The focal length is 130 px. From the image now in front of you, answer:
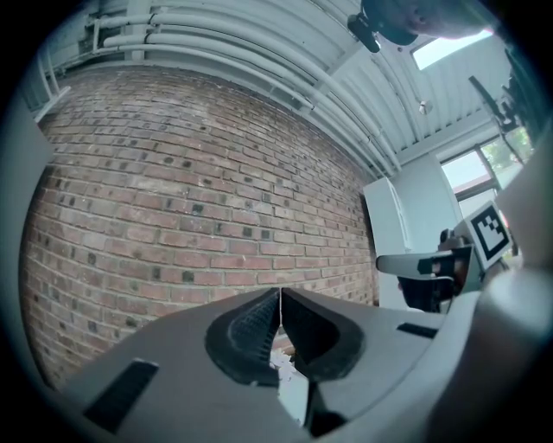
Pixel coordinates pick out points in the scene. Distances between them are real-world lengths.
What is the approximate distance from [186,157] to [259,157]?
353 millimetres

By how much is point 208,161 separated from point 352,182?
51.71 inches

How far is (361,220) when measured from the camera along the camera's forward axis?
1.087 metres

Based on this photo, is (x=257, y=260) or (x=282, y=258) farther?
(x=282, y=258)

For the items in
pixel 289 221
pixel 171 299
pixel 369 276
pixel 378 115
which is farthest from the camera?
pixel 378 115

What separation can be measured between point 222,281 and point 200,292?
8.4 cm

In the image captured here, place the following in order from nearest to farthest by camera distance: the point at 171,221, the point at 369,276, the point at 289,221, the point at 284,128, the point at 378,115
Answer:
the point at 171,221 → the point at 289,221 → the point at 284,128 → the point at 369,276 → the point at 378,115

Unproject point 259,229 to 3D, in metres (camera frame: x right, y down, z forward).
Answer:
(-0.078, 0.036, 0.534)

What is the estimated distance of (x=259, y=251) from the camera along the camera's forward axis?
0.508m

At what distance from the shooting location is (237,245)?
468 millimetres

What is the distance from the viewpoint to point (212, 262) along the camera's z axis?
15.98 inches

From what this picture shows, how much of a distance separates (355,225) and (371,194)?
0.397 metres

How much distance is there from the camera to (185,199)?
1.338 feet

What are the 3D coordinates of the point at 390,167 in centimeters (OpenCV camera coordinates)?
(183.4, -87.4, 164.0)

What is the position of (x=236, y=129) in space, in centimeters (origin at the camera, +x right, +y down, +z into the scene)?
(-23.3, -50.7, 61.4)

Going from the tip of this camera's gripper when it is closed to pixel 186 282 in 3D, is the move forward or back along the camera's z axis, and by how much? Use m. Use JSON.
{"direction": "forward", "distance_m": 0.233}

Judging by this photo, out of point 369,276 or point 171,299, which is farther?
point 369,276

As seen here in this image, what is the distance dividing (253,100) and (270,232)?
39.79 inches

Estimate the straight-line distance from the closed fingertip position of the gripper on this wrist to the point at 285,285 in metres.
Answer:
0.471

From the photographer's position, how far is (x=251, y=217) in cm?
53.1

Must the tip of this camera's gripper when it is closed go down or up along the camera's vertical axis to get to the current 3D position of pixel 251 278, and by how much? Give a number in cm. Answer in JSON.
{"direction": "down", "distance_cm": 16.2}

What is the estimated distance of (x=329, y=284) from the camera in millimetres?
663

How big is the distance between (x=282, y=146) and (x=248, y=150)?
0.268 m

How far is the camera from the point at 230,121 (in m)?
0.608

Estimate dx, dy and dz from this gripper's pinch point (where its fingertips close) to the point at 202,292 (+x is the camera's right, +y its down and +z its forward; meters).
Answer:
(-0.256, 0.183, 0.250)

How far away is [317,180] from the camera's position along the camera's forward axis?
2.830 feet
